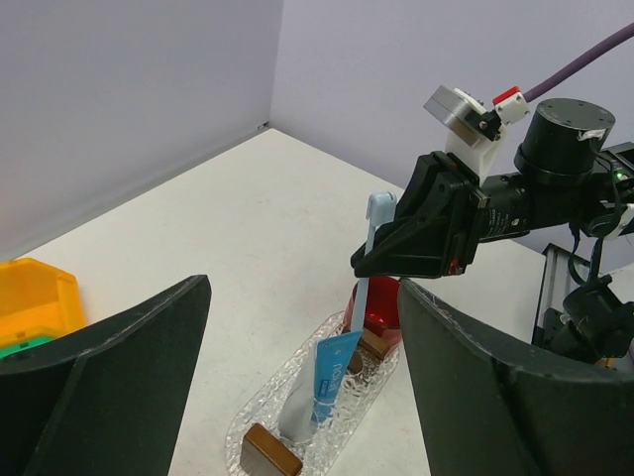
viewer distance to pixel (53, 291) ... 19.4 inches
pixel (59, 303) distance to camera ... 18.1 inches
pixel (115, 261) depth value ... 22.9 inches
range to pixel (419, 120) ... 32.7 inches
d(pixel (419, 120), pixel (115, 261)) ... 25.5 inches
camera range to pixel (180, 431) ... 16.8 inches
